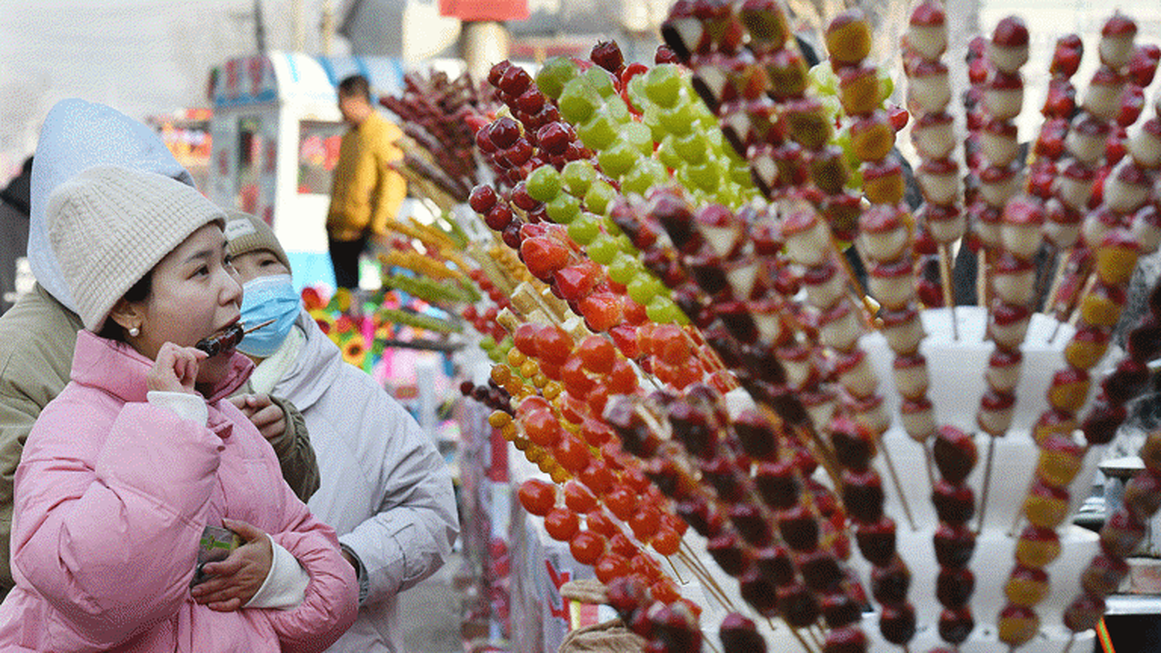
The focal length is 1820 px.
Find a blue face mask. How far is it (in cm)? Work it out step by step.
Location: (268, 309)
Opposite edges: (257, 357), (277, 275)
Size in pixels = sqrt((277 - 257)^2 + (357 - 275)^2) = 84 px
Real size: about 13.7 cm
Depth = focal length * real size / size in pixels = 1820 * 13.7 / 84 = 296.8 cm
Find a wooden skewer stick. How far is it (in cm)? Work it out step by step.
Location: (986, 482)
Opposite edges: (978, 534), (992, 436)
Size in pixels = sqrt((992 - 978)^2 + (534 - 436)^2) = 99 px
Real size: about 9.5 cm
Depth = focal length * real size / size in pixels = 1820 * 9.5 / 99 = 174.6 cm
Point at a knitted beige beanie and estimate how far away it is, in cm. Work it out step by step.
Location: (118, 232)
Opposite edges: (64, 272), (185, 185)
Size in pixels = sqrt((185 - 64)^2 + (272 - 185)^2) = 149 px
Real size: about 18.7 cm
Depth = focal length * real size / size in pixels = 1820 * 18.7 / 149 = 228.4 cm
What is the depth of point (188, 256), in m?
2.311
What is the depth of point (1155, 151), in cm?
168.6
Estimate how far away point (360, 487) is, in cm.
295.0
